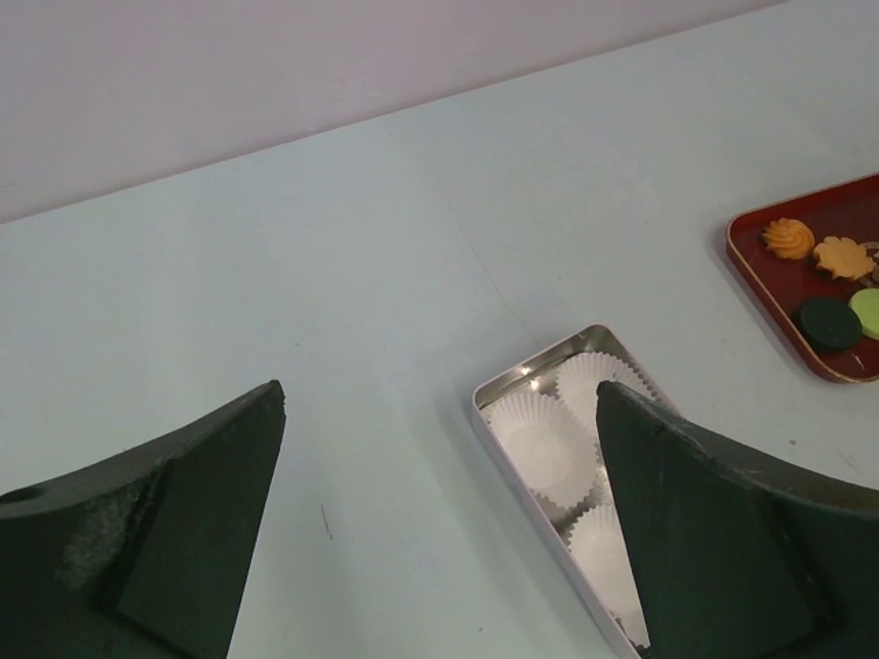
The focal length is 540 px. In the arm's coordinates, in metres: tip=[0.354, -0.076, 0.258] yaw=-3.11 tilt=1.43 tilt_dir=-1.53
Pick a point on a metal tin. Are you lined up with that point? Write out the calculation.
Metal tin: pixel (536, 374)
Going straight down, the gripper lands at: (465, 549)
Error right in the picture ~ 0.056 m
Error up in the picture ~ 0.113 m
Picture right, in the arm's axes = (cos(yaw), sin(yaw)) = (cos(-3.11), sin(-3.11)) = (-1.000, -0.032)
Picture up, in the arm's axes = (-sin(yaw), cos(yaw)) = (0.032, -1.000)
Move = error right * picture right + error up * picture up = 0.056 * (-1.000, -0.032) + 0.113 * (0.032, -1.000) = (-0.052, -0.115) m
Target = tip + move = (0.354, -0.076) + (-0.052, -0.115) = (0.302, -0.191) m
Length of the move = sqrt((-0.052)**2 + (-0.115)**2) = 0.126 m
Lined up (within 0.02 m)? 0.126 >= 0.02, so no
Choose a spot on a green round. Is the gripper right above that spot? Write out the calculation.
Green round: pixel (826, 321)
Going straight down, the gripper lands at: (465, 549)
Error right in the picture ~ 0.284 m
Error up in the picture ~ 0.156 m
Picture right, in the arm's axes = (cos(yaw), sin(yaw)) = (cos(-3.11), sin(-3.11)) = (-1.000, -0.032)
Picture up, in the arm's axes = (-sin(yaw), cos(yaw)) = (0.032, -1.000)
Move = error right * picture right + error up * picture up = 0.284 * (-1.000, -0.032) + 0.156 * (0.032, -1.000) = (-0.279, -0.165) m
Target = tip + move = (0.354, -0.076) + (-0.279, -0.165) = (0.075, -0.241) m
Length of the move = sqrt((-0.279)**2 + (-0.165)**2) = 0.324 m
Lined up (within 0.02 m)? 0.324 >= 0.02, so no
